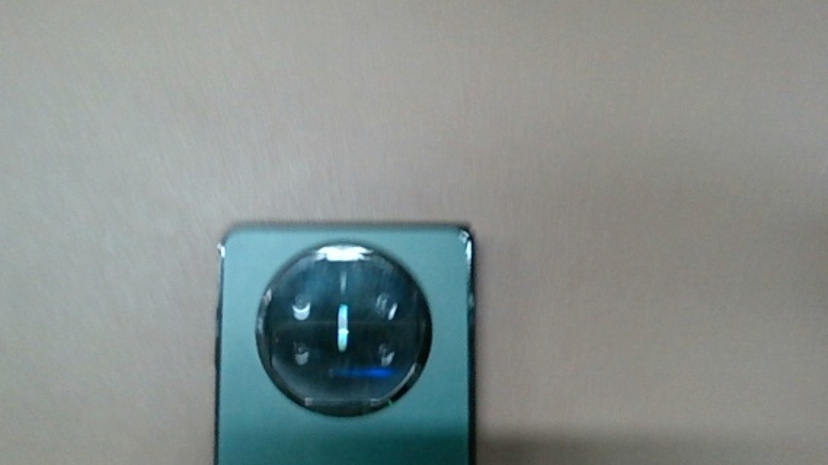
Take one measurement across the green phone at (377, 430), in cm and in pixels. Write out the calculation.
Physical size ≈ 6.8 cm
Edge pixels: (217, 430), (473, 430)
Apparent size = 473 - 217 = 256 px
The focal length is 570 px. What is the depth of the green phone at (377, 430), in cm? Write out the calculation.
Depth = focal length × physical size / apparent size = 570 × 6.8 / 256 = 15.1 cm
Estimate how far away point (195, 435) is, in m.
0.164
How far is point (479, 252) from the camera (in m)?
0.166
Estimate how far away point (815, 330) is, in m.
0.162
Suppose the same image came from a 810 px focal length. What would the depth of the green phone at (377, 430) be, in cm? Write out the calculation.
Depth = focal length × physical size / apparent size = 810 × 6.8 / 256 = 21.5 cm
